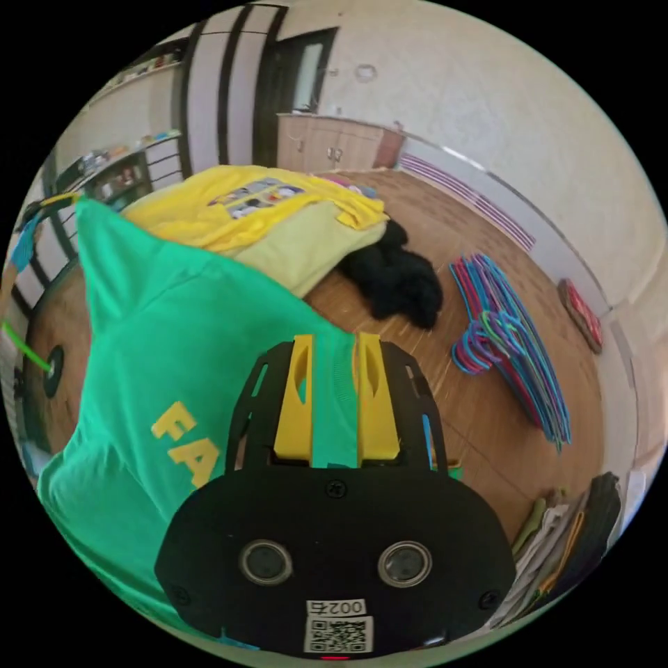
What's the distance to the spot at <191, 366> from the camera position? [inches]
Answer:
7 inches.
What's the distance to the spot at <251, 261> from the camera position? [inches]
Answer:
11 inches.
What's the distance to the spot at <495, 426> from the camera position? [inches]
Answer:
11 inches.
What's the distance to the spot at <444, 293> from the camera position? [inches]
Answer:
17 inches.
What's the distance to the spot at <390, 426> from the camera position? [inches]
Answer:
3 inches.
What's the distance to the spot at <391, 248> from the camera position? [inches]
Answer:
15 inches.
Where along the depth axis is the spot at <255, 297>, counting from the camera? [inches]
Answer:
10 inches.
